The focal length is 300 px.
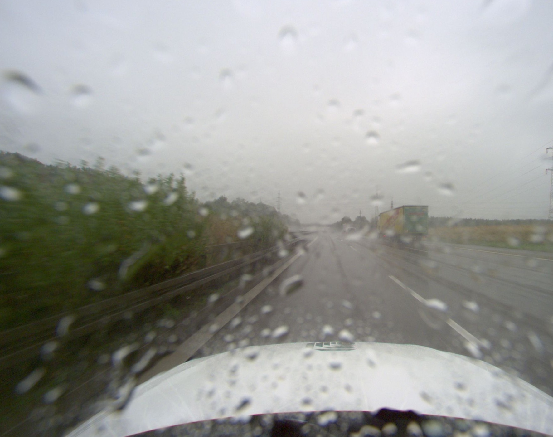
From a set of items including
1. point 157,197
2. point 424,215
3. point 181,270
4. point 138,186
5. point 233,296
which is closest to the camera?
point 138,186

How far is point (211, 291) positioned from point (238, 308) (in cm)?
116

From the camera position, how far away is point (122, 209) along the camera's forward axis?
3836mm

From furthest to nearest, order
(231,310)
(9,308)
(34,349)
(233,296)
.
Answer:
(233,296)
(231,310)
(34,349)
(9,308)

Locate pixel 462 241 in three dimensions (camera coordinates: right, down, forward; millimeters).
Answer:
(20089, 2458, 29876)

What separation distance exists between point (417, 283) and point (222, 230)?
79.5 feet

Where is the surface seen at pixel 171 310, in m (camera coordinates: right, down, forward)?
(-1.54, 1.38, 4.87)

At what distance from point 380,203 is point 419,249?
579 cm

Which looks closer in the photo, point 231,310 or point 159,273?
point 159,273

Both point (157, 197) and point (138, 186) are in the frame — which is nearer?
point (138, 186)

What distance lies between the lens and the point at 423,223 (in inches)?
1077

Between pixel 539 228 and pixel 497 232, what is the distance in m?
4.48

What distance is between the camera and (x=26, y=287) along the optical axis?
2851 mm

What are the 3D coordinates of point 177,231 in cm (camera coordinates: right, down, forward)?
(-137, 19, 463)

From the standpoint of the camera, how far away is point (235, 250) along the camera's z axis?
1090 centimetres

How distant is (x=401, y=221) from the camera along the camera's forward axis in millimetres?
28048

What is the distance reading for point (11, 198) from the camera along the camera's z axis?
2.68 m

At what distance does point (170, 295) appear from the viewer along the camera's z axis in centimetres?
485

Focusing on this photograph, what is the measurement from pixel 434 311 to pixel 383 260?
24.7 metres

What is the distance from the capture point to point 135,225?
4.07 meters

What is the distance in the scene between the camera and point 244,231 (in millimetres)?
10762

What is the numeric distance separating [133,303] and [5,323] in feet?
5.21

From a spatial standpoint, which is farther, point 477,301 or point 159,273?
point 477,301
